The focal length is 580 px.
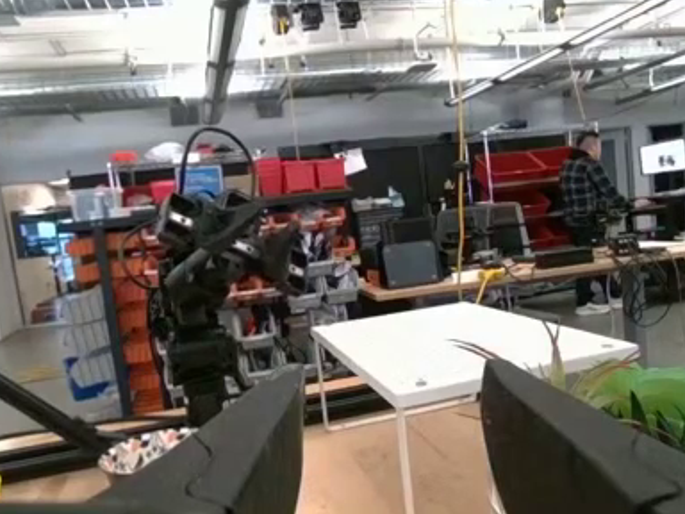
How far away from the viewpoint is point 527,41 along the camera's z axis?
477.1cm

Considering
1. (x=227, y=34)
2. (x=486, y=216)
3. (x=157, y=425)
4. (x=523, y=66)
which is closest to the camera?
(x=157, y=425)

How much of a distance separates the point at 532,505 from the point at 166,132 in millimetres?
5274

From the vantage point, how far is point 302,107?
16.043ft

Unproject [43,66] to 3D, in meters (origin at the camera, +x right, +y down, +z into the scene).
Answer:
(-2.139, -1.355, 4.128)

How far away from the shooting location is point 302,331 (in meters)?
2.508

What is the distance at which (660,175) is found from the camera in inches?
195.52

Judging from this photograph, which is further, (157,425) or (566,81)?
(566,81)

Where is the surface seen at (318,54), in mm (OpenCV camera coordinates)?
(-189, -1555, 4514)

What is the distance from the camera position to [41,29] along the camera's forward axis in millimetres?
3868

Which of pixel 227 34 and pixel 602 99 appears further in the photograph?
pixel 602 99

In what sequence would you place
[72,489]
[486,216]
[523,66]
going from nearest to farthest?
1. [72,489]
2. [486,216]
3. [523,66]

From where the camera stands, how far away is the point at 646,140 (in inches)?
203.64

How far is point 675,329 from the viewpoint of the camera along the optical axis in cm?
395.0

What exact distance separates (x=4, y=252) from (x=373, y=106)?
3351 millimetres

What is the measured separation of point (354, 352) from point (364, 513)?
0.151 metres

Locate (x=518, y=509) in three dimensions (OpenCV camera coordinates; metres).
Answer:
(0.027, 0.038, 0.086)

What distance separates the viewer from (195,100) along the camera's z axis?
16.151ft

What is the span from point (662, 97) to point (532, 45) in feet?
4.554

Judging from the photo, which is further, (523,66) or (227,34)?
(523,66)

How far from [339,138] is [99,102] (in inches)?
79.10

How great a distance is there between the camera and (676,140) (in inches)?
198.48

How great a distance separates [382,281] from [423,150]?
85.52 inches
